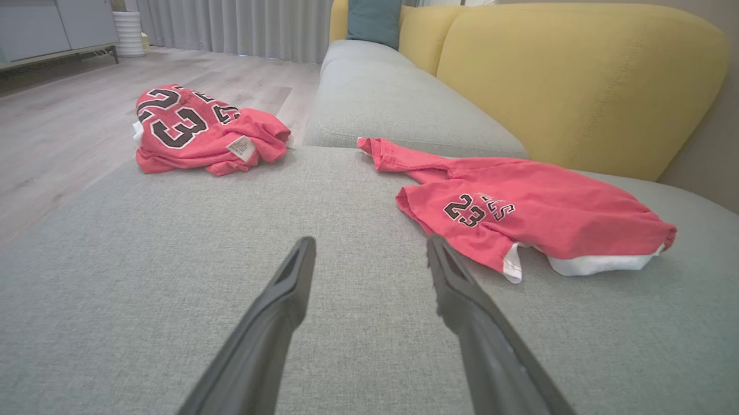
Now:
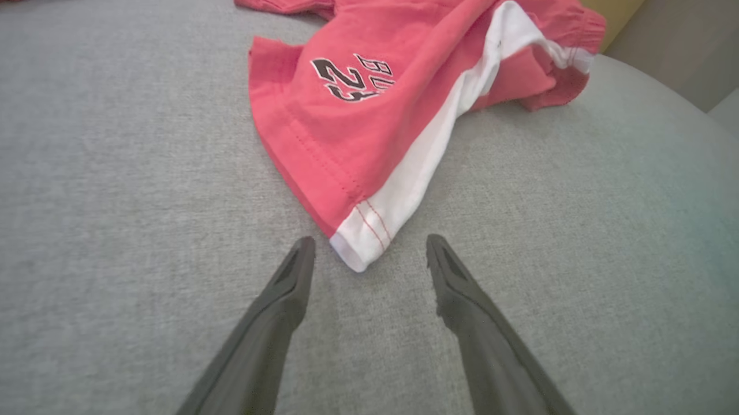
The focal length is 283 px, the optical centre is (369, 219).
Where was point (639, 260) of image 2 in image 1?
[671, 377]
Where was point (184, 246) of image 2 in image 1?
[358, 332]
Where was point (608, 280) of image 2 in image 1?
[640, 390]
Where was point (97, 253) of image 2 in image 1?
[317, 331]
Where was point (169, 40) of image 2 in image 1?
[334, 202]
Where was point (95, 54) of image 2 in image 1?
[298, 212]
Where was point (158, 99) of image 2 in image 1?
[335, 243]
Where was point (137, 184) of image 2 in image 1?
[332, 294]
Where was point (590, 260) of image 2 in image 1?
[624, 373]
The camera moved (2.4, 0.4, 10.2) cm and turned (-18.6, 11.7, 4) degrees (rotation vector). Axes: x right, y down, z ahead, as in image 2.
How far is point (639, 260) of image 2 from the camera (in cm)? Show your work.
Same point in image 1: (671, 377)
Lens distortion: too large to triangulate
Depth ≈ 16.2 cm
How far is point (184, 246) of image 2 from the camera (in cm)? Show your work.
Same point in image 1: (358, 332)
Lens distortion: small
Without the rotation = (358, 332) rotated by (18.6, -11.7, -4) degrees = (306, 238)
Shift in x = 306 − 184 = 122 px
Pixels from centre = 306 − 369 = -63 px
Depth = (focal length × move right − pixels from centre × move ahead) / shift = (283 × 2.4 − (-63) × 10.2) / 122 = (679.2 − (-642.6)) / 122 = 1321.8 / 122 = 10.8 cm
